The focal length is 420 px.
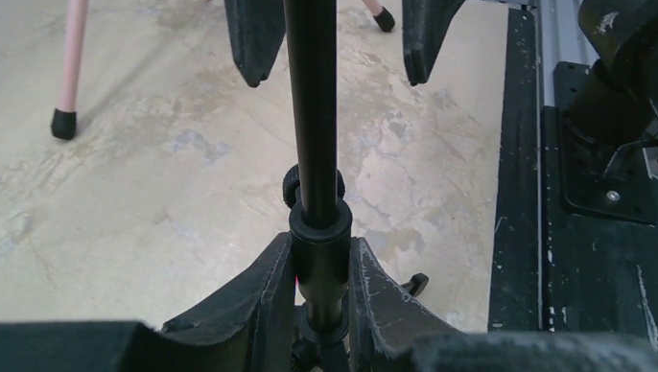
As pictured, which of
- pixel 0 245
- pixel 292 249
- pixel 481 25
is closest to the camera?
pixel 292 249

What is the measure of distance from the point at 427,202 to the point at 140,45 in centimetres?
37.5

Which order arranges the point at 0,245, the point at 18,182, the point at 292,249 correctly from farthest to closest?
the point at 18,182
the point at 0,245
the point at 292,249

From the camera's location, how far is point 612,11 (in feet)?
0.919

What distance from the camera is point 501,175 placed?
35.5cm

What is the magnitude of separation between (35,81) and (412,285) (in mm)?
438

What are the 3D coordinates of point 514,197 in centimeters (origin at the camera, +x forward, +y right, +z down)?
(34.1, 15.6, 0.9)

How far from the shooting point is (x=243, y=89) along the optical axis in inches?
16.89

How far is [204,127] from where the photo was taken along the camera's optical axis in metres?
0.396

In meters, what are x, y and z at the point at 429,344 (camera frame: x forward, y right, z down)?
(0.033, 0.008, 0.013)

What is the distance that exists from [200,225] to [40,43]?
34.6cm

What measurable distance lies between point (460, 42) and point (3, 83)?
0.503 m

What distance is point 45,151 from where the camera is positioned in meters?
0.380

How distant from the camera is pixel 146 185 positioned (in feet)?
1.158

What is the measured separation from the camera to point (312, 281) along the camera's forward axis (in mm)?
100

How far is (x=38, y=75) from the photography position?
1.473ft

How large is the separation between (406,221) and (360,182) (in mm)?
53

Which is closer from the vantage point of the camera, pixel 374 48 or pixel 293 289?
pixel 293 289

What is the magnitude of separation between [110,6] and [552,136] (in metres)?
0.549

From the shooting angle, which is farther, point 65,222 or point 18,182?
point 18,182

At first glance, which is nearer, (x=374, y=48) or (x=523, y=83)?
(x=523, y=83)

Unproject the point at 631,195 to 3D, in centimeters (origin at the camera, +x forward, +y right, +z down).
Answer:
(32.7, 24.8, 0.8)

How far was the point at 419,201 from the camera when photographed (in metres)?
0.338
